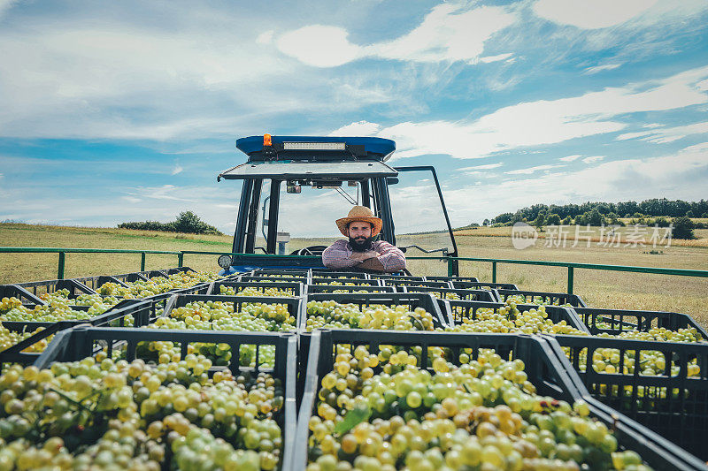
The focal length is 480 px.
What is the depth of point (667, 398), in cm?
168.5
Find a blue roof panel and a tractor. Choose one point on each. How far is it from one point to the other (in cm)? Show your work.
Blue roof panel: at (364, 141), depth ~ 394.7 cm
Tractor: at (309, 196), depth ~ 437.6 cm
Gap across the image ~ 64.4 cm
Depth gap = 437.6 - 394.7 = 42.9 cm
Straight-line distance = sqrt(gap across the image**2 + depth gap**2) = sqrt(64.4**2 + 42.9**2) = 77.4 cm
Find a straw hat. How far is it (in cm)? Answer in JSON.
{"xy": [360, 217], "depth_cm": 400.1}
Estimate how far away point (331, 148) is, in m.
3.916
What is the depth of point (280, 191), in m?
4.300
